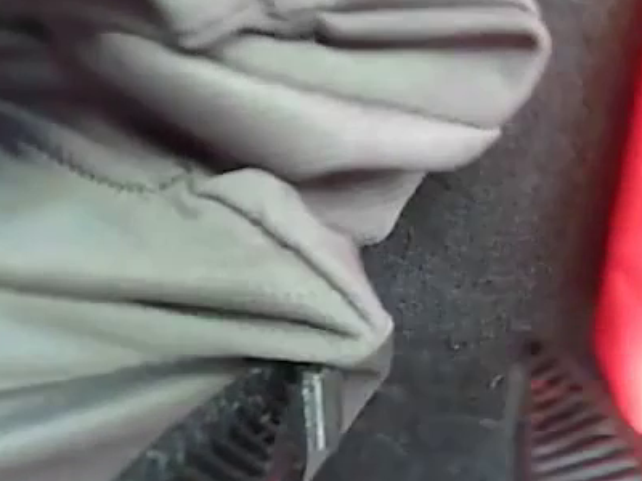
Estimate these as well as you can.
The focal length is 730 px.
Do you think pixel (488, 400) or pixel (347, 331) is closer to the camera? Tell me briefly.
Looks like pixel (347, 331).
Checking: how far is pixel (498, 21) from my camera right now? I need it in millimeters. Tell me briefly.
122 mm.
How much farther off is pixel (302, 16) than pixel (551, 473)? I need it in millimeters. Tell me briefly.
About 28 mm.
Please tell me the depth of pixel (204, 154) as seen from the camera. I need it in millimeters. Tell me briefly.
About 134 mm from the camera.
How far off is pixel (605, 84) from whoever took this picture? I need it in millimeters. Tell me briefly.
It's 145 mm away.
dist pixel (488, 400) to pixel (551, 473)? I need it in millimeters. Tell me briefly.
Around 66 mm, point to point.
